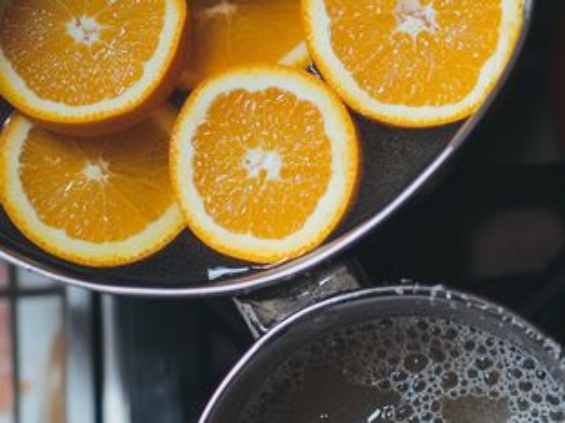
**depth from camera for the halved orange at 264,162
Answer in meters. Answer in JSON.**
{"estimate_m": 0.621}

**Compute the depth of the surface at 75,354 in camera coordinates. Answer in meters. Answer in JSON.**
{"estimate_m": 0.670}

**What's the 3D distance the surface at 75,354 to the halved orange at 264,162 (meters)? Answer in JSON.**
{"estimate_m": 0.107}

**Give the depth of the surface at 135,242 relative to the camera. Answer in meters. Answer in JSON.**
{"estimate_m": 0.626}

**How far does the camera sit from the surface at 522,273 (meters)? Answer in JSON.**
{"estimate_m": 0.669}

